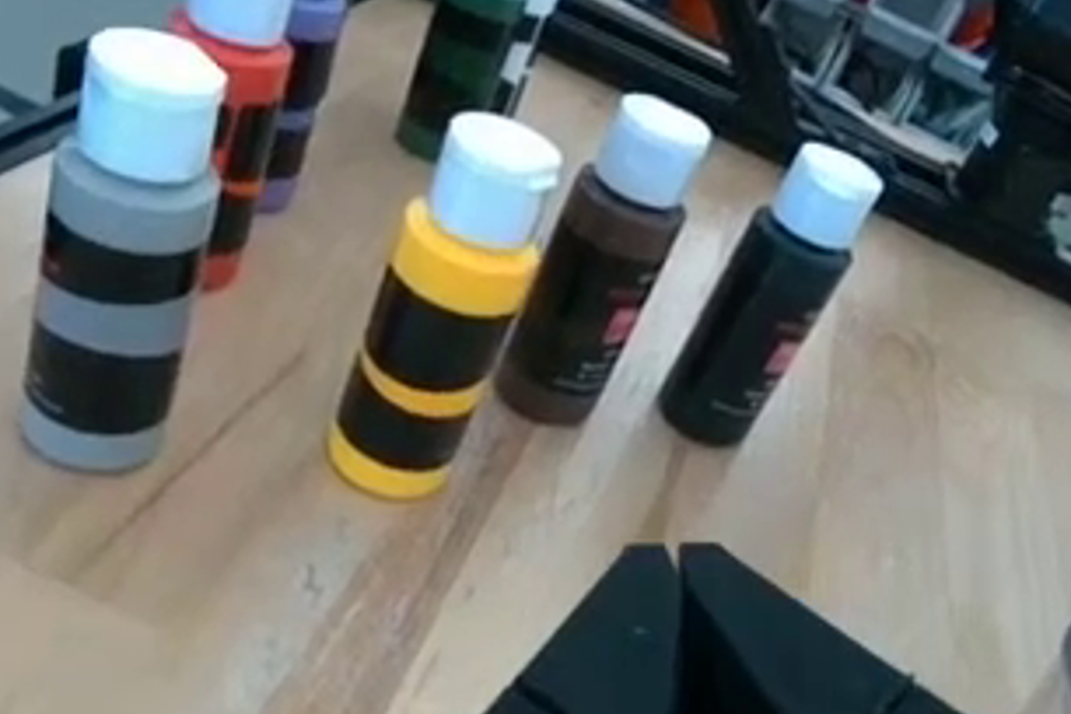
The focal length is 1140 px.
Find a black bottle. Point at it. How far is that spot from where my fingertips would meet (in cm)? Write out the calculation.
Where the fingertips would meet: at (668, 587), depth ≈ 10.9 cm
Black bottle: at (782, 271), depth ≈ 34.0 cm
Ahead = object depth - fingertip depth = 34.0 - 10.9 = 23.1 cm
Right of the fingertips ≈ 5.6 cm
Down from the fingertips ≈ -5.5 cm
Total distance = √(ahead² + right² + down²) = √(23.1² + 5.6² + (-5.5)²) = 24.4 cm
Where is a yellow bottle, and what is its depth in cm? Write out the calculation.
Pixel: (463, 260)
Opposite edges: (383, 286), (506, 328)
Size in pixels = √((506 - 383)² + (328 - 286)²) = 130 px
Actual size ≈ 3.0 cm
Distance from the camera = focal length · actual size / size in pixels = 1140 · 3.0 / 130 = 26.3 cm
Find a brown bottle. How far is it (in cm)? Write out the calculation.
Pixel: (617, 225)
Opposite edges: (528, 417), (674, 107)
Size in pixels = √((674 - 528)² + (417 - 107)²) = 343 px
Actual size ≈ 10.0 cm
Distance from the camera = focal length · actual size / size in pixels = 1140 · 10.0 / 343 = 33.2 cm
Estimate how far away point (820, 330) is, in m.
0.47
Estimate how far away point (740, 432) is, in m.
0.38
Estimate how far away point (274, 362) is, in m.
0.33
